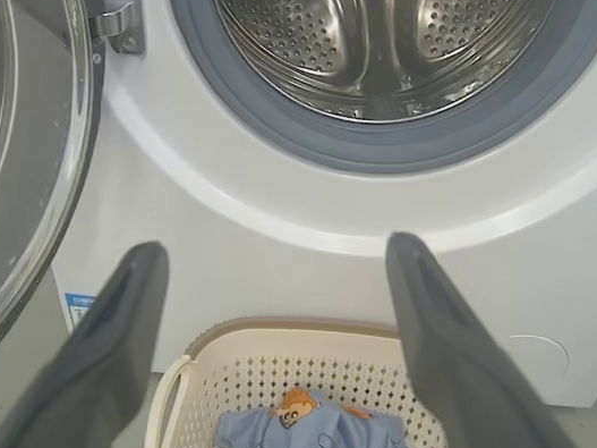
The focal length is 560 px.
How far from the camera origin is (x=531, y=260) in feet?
1.637

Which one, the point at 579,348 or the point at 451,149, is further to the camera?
the point at 579,348

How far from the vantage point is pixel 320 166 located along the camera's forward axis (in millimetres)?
472

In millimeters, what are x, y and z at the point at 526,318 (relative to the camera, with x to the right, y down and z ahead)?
(212, 87, 541)

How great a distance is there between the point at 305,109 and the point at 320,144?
0.108 feet

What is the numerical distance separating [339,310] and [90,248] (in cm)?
23.5

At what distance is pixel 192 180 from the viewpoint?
0.468 m

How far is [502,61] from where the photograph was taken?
44.3cm

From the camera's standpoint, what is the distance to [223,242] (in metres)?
0.500

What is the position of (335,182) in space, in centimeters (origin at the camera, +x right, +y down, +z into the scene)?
(3.2, -3.5, 47.9)

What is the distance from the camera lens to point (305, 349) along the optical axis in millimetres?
560

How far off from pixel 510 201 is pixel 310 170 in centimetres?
16.9

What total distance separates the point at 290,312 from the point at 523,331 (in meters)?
0.221

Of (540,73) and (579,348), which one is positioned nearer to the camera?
(540,73)

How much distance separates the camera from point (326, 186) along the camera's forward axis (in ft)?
1.576

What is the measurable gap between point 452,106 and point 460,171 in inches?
2.16

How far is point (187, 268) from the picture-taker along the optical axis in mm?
520

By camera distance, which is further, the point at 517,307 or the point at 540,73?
the point at 517,307

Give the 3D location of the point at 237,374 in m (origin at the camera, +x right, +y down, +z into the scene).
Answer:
(-0.058, 0.143, 0.562)

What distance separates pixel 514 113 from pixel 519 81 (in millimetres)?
25

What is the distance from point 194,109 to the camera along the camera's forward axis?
43.7 centimetres
